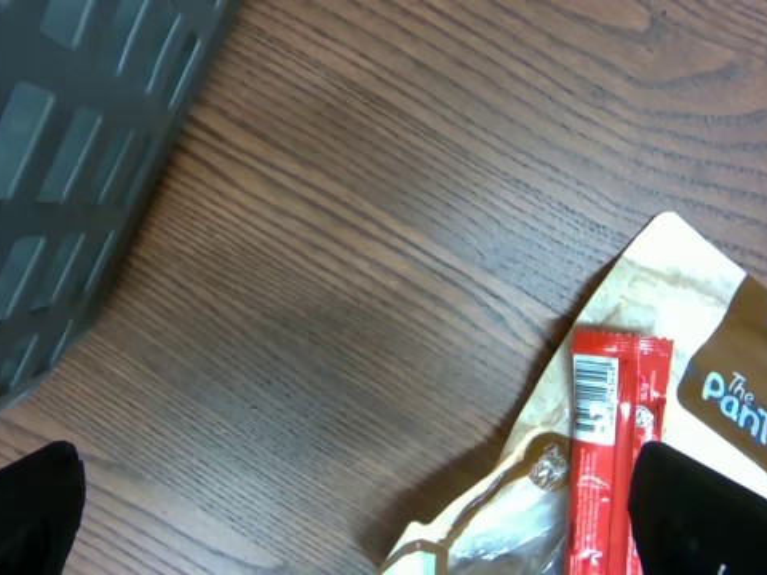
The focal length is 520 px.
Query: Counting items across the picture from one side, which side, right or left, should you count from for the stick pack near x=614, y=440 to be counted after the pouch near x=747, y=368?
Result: right
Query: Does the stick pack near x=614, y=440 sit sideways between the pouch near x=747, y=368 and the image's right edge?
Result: no
